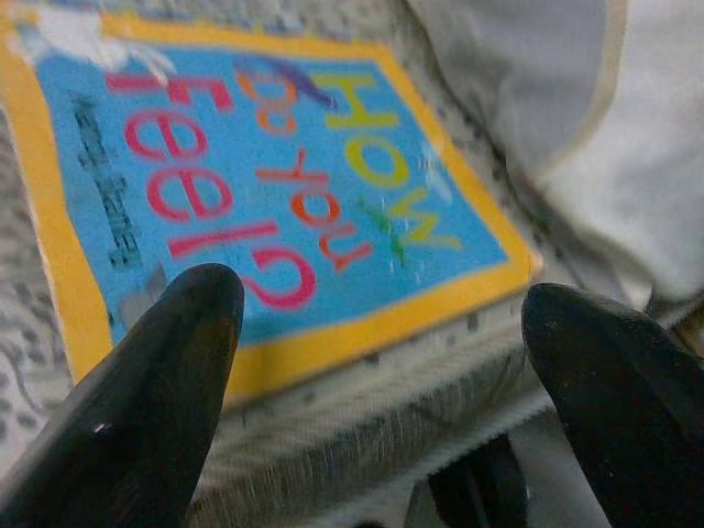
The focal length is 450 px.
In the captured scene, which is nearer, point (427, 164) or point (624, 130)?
point (624, 130)

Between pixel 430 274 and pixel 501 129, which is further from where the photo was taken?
pixel 501 129

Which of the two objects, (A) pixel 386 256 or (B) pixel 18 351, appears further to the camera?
(A) pixel 386 256

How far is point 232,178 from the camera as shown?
16.6 centimetres

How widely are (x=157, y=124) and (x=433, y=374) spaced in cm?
13.7

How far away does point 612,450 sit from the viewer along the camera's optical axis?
72mm

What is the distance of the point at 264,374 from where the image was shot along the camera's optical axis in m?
0.134

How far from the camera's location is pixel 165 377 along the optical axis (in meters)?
0.065

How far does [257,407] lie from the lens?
130mm

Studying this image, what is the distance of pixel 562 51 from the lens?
0.606 ft

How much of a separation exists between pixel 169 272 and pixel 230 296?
54mm

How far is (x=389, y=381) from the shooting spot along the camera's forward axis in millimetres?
151

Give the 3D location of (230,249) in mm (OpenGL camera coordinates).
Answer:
(-41, 4, -149)

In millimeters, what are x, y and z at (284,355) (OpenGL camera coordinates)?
(-22, -29, -138)

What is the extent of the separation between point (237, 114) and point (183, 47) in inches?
1.72

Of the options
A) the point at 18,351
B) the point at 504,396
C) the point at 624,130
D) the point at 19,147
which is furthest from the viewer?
the point at 504,396

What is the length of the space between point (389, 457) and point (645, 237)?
133 millimetres

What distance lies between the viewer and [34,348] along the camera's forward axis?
0.118m

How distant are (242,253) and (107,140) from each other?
63 millimetres

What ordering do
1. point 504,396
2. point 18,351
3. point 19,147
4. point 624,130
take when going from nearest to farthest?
point 18,351 < point 19,147 < point 624,130 < point 504,396

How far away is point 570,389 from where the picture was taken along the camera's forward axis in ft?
0.277

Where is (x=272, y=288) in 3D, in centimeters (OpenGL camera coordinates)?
(-2.7, -0.9, -14.7)

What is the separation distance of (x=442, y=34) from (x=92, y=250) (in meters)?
0.198
